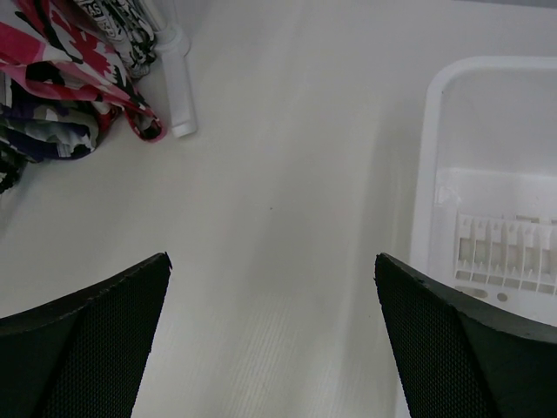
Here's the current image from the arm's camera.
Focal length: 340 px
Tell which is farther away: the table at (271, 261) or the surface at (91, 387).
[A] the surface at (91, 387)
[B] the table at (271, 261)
B
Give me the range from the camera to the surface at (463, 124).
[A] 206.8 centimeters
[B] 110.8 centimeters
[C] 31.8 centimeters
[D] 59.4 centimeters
C
